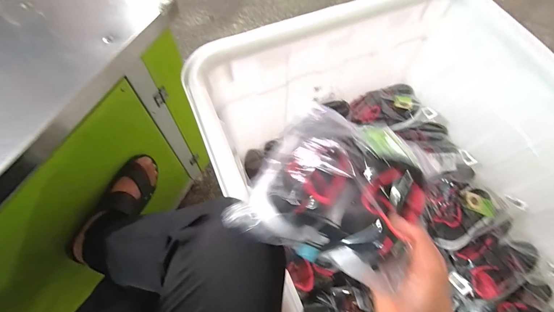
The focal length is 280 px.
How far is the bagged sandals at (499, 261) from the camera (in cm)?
68.7
